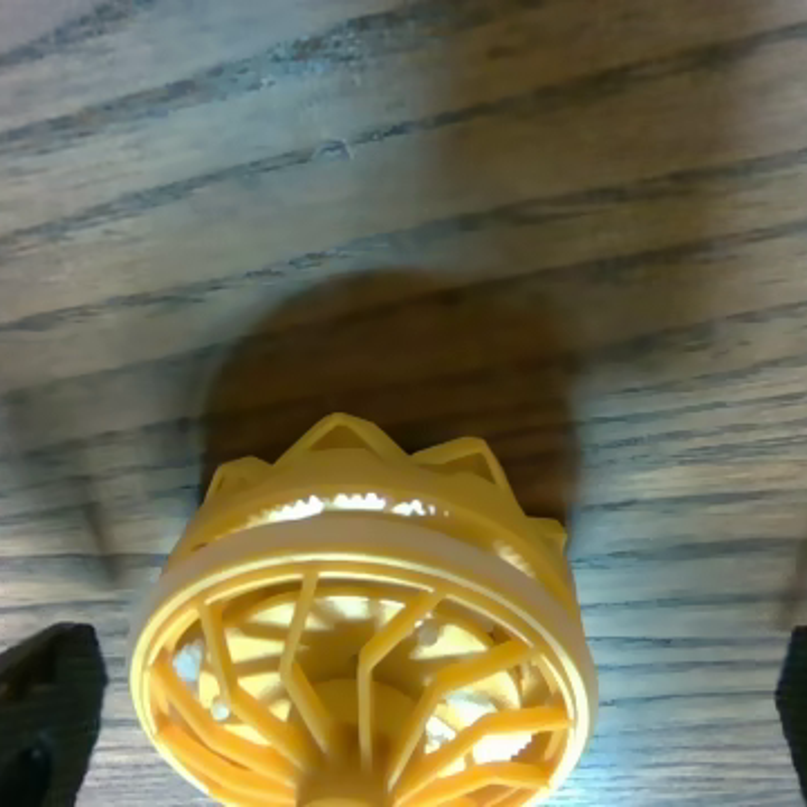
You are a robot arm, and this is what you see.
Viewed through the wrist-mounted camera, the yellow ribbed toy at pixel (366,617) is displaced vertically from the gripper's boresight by 2.2 centimeters up.
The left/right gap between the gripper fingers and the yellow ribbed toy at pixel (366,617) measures 0.6 centimeters to the left.
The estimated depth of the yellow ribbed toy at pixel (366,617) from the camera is 7.1 centimeters.
